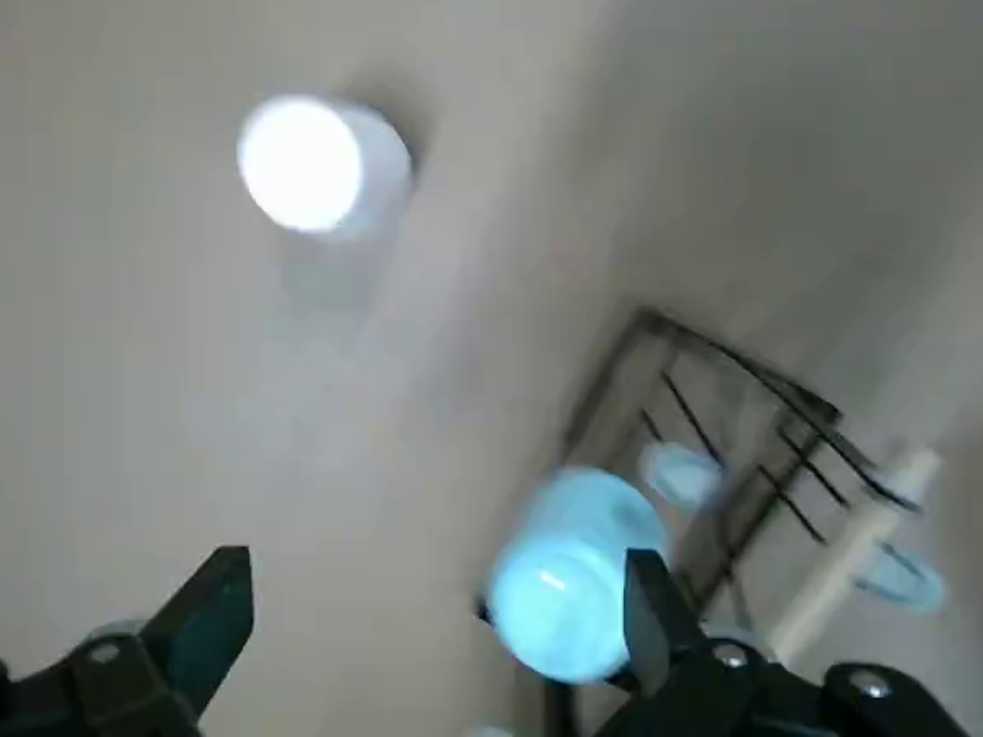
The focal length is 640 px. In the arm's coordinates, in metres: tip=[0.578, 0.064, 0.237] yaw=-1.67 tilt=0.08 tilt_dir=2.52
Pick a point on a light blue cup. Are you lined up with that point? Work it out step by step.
Light blue cup: pixel (558, 576)
Where the gripper would land: (484, 359)
Offset right in the picture ≈ 0.034 m
Offset up in the picture ≈ -0.050 m
Picture right, in the arm's axes = (cos(yaw), sin(yaw)) = (cos(-1.67), sin(-1.67)) = (-0.099, -0.995)
Picture up, in the arm's axes = (-sin(yaw), cos(yaw)) = (0.995, -0.099)
Move = offset right × picture right + offset up × picture up = 0.034 × (-0.099, -0.995) + (-0.050) × (0.995, -0.099) = (-0.053, -0.029) m
New position = tip + move = (0.578, 0.064) + (-0.053, -0.029) = (0.525, 0.035) m
Length of the move = √((-0.053)² + (-0.029)²) = 0.060 m
Lined up (within 0.02 m)? 0.060 ≥ 0.02, so no
